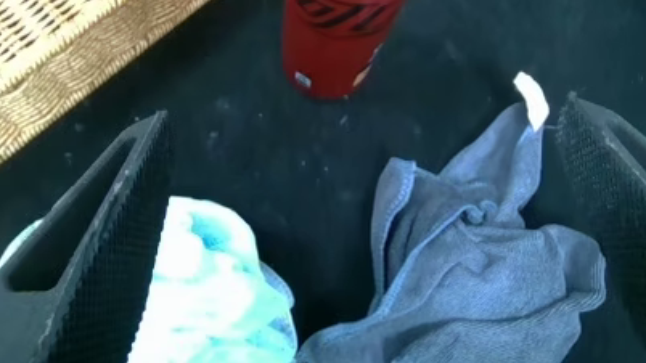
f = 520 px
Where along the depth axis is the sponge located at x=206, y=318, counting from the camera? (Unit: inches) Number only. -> 8.1
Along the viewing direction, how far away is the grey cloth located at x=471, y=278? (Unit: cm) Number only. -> 26.9
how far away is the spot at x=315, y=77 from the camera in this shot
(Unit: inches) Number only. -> 11.5
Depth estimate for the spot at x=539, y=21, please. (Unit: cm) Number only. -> 35.2
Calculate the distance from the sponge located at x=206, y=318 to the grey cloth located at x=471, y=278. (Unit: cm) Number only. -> 13.7
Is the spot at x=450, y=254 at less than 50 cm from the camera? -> Yes.
